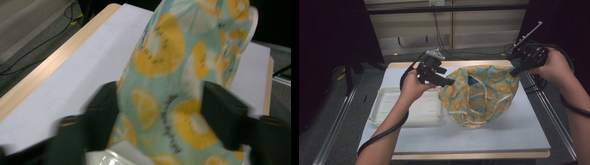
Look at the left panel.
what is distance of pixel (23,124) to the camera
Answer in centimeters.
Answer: 31.4 centimeters
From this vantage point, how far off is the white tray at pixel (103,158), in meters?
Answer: 0.281 meters
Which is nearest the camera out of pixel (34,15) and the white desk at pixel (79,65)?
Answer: the white desk at pixel (79,65)
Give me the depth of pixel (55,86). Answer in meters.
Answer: 0.362 meters
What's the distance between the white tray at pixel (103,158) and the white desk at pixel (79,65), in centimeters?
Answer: 24.4 centimeters
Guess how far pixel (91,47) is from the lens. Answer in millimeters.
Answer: 429 millimeters
